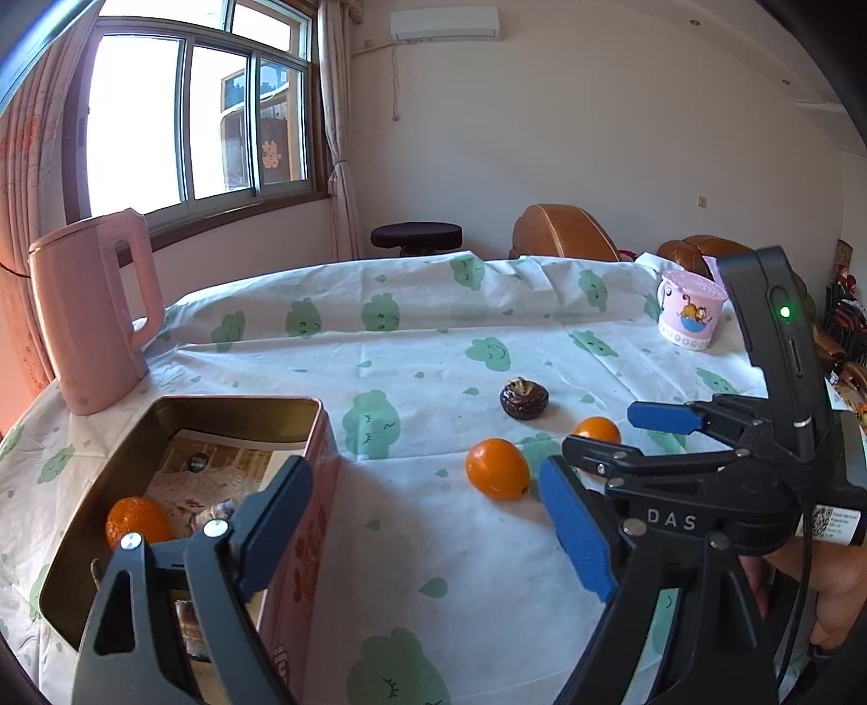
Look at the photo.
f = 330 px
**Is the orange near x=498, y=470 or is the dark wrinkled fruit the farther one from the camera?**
The dark wrinkled fruit sits farther back.

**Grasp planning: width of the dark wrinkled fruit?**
Best guess: 37 mm.

